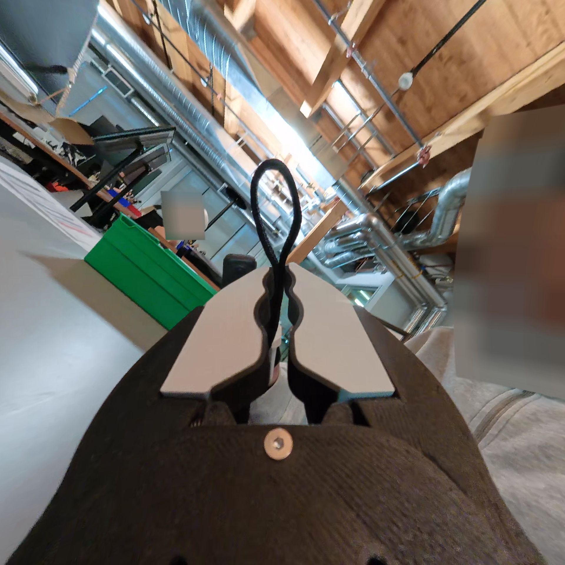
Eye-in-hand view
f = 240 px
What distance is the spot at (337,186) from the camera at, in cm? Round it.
293 centimetres or so.
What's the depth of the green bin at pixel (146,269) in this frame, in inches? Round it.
The camera is 17 inches from the green bin at pixel (146,269).
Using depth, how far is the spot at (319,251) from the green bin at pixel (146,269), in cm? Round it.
Roughly 431 centimetres.
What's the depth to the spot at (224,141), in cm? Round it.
The spot at (224,141) sits about 465 centimetres away.
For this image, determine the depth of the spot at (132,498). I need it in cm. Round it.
4 centimetres or so.
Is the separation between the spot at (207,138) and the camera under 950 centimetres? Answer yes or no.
yes
